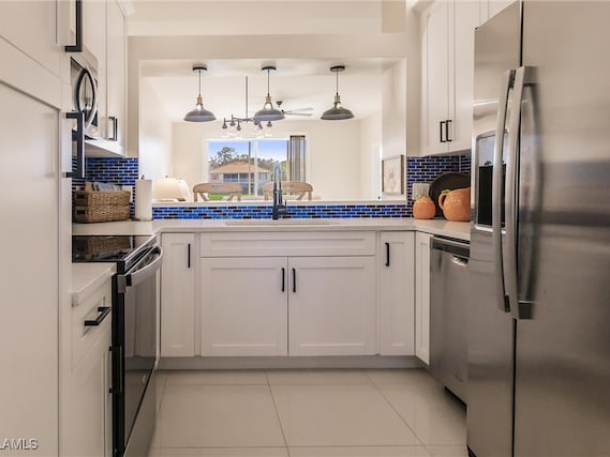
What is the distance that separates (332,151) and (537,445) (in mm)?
8908

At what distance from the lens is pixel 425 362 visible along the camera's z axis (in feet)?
9.51

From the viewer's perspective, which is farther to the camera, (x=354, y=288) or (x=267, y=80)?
(x=267, y=80)

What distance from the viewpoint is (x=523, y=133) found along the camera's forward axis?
4.80 ft

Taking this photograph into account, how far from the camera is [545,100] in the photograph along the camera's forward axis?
139cm

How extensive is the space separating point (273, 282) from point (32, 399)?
2.23 metres

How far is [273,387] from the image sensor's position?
281 cm

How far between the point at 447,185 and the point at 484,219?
5.53ft

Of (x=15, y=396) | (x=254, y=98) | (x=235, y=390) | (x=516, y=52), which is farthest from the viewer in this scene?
(x=254, y=98)

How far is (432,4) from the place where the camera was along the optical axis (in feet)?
10.4

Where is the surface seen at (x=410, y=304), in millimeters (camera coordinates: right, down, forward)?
(620, 449, 3033)

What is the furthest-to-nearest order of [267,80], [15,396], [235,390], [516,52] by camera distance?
[267,80] > [235,390] > [516,52] > [15,396]

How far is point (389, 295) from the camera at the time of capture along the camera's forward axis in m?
3.06

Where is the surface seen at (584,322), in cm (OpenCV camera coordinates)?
(68, 23, 125)

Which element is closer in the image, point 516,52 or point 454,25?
point 516,52

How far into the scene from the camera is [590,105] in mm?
1214

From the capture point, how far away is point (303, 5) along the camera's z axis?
159 inches

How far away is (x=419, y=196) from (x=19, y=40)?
2961 mm

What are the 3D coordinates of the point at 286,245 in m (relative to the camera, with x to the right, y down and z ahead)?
(-0.11, 0.10, 3.04)

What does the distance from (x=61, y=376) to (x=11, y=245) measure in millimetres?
334

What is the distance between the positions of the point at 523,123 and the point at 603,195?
1.23 feet

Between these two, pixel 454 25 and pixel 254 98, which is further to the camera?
pixel 254 98

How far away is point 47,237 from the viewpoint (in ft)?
3.04
